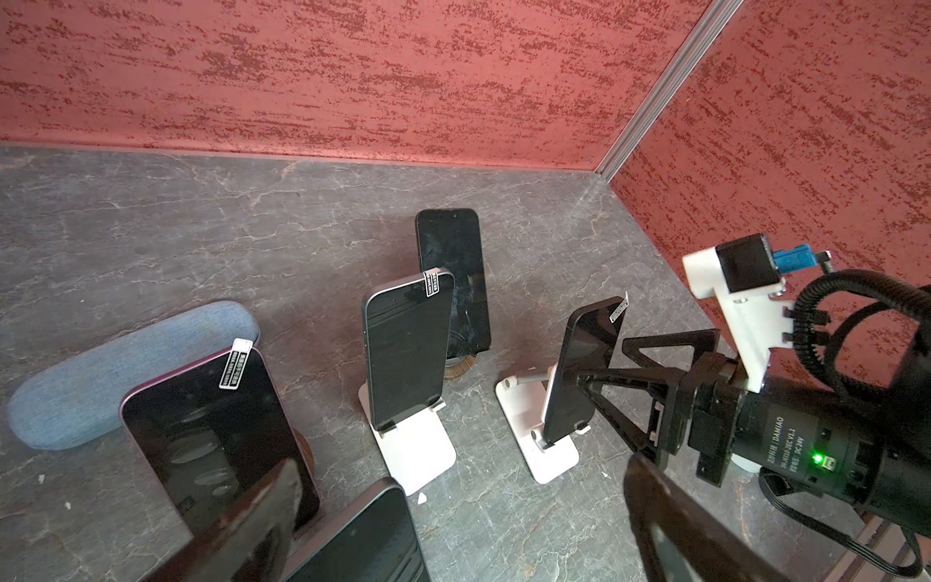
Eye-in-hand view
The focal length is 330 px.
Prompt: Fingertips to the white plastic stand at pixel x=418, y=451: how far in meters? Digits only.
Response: 0.258

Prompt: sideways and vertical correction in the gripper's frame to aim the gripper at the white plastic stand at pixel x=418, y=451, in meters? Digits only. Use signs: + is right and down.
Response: [-0.041, 0.195]

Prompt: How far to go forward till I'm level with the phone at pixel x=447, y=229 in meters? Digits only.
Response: 0.271

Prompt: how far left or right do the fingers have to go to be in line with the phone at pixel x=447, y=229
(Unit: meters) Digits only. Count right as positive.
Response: -0.011

